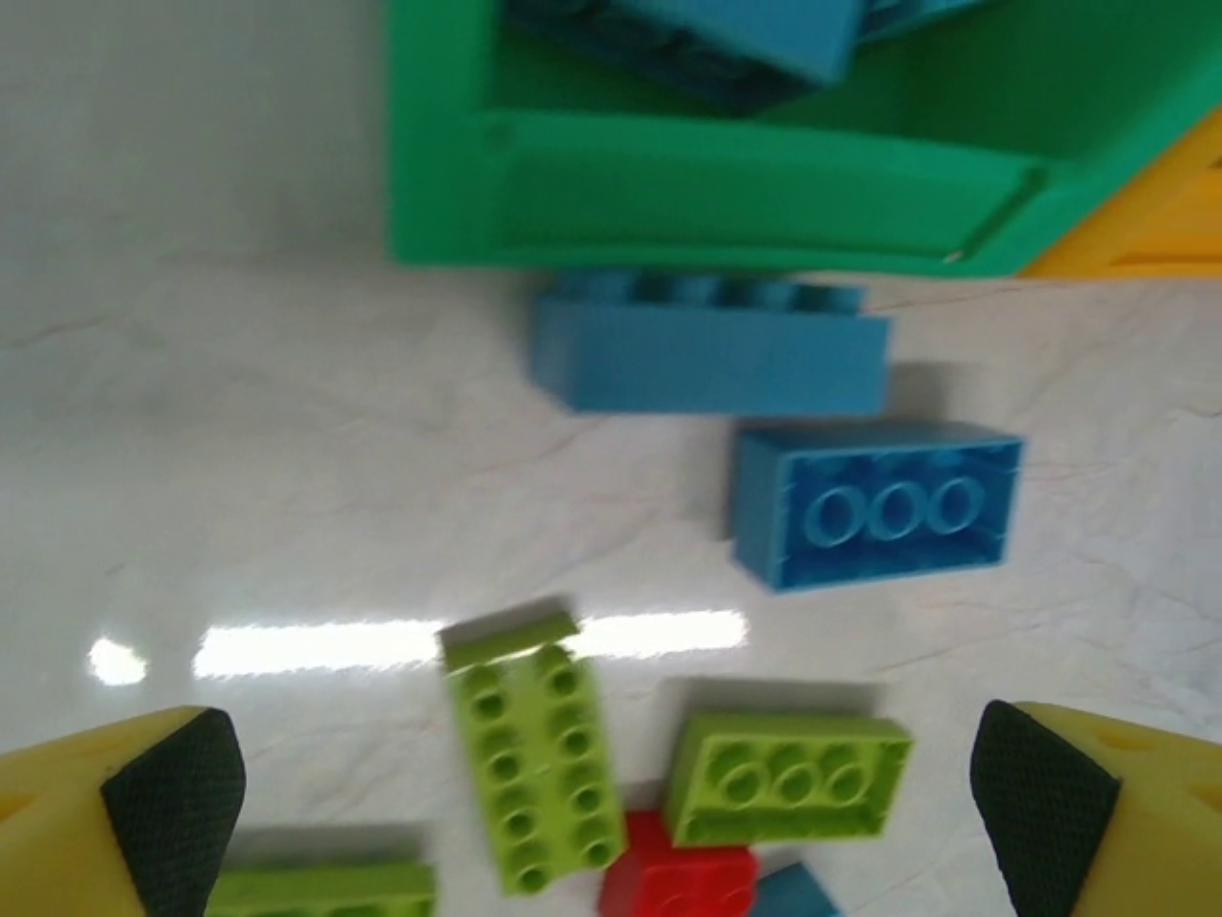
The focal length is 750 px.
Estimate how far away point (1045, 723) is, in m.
0.08
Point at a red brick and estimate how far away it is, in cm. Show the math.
Position in the image: (678, 883)
Edges: (613, 864), (757, 864)
Span in the image = 757 - 613 = 144 px
Physical span: about 3.5 cm
Distance from the camera = focal length * physical span / span in the image = 750 * 3.5 / 144 = 18.2 cm
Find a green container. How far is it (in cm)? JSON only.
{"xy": [707, 191], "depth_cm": 11.7}
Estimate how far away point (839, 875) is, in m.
0.22
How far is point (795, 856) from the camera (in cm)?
21.4
